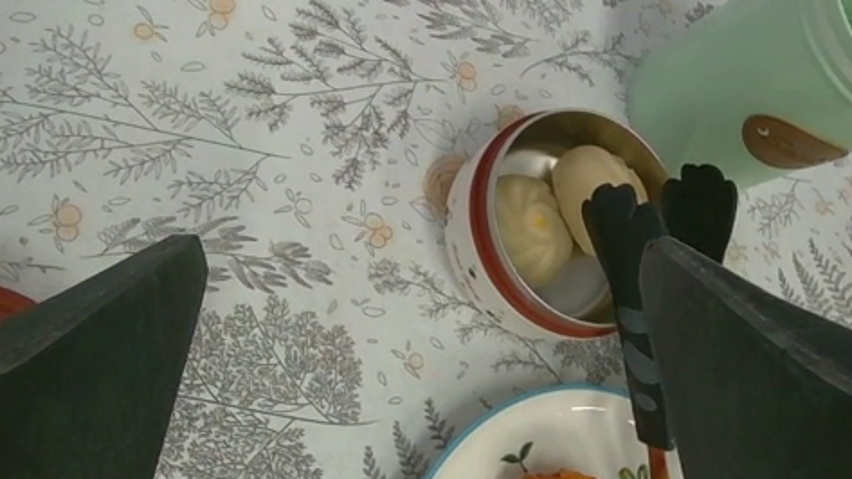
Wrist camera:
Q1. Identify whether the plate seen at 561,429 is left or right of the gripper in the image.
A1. Right

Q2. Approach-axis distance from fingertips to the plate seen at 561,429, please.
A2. Approximately 60 mm

